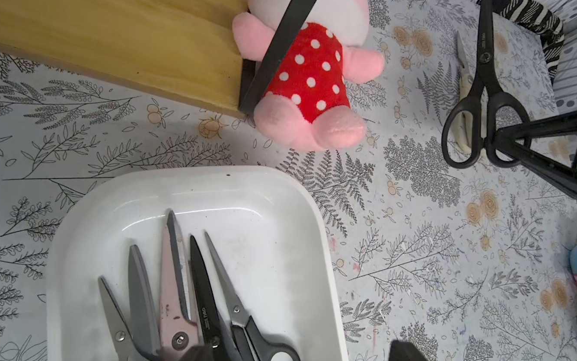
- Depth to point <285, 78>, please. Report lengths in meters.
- about 0.25m
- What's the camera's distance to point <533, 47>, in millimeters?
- about 591mm
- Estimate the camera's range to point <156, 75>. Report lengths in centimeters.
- about 25cm
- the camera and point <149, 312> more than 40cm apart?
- no
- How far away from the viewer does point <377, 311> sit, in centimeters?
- about 30cm
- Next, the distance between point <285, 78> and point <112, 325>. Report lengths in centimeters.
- about 21cm
